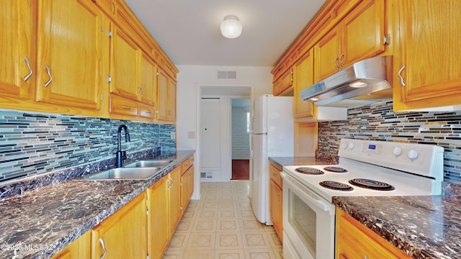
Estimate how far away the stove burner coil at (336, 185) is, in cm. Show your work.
Endpoints: (319, 182), (353, 189)
True size ≈ 20.1 cm
Apparent size = sqrt((353 - 319)^2 + (189 - 182)^2) = 35 px
Focal length ≈ 180 px
Distance from the camera = focal length * true size / apparent size = 180 * 20.1 / 35 = 103.4 cm
